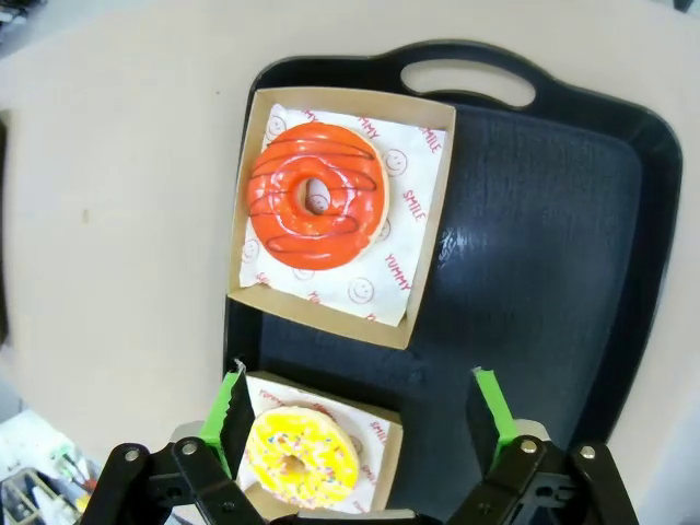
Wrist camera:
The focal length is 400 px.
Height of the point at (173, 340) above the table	0.0cm
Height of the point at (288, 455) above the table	4.1cm
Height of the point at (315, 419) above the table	3.6cm
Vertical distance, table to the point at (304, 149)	4.0cm
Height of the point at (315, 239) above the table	4.0cm
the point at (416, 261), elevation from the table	1.7cm
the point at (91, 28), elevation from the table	0.0cm
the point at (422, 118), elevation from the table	2.2cm
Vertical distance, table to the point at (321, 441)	3.9cm
